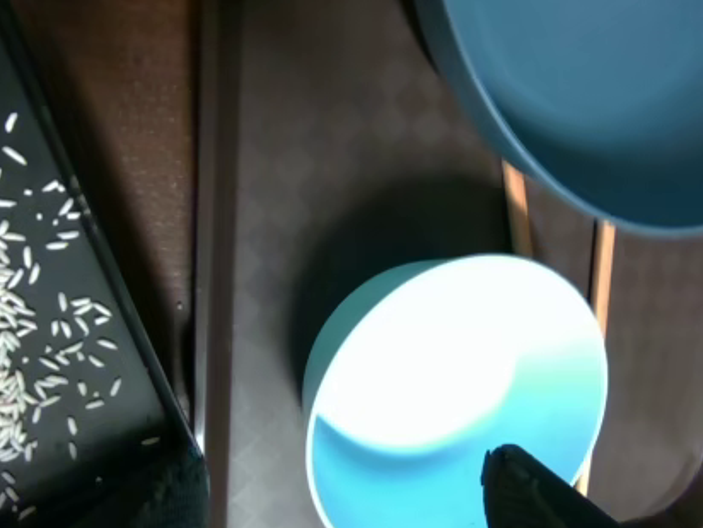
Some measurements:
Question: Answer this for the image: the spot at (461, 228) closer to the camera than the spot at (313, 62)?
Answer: No.

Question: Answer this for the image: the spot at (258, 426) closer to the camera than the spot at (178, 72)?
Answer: No.

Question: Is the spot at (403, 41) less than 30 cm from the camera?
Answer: Yes.

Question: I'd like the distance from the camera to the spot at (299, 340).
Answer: That's 21.3 cm.

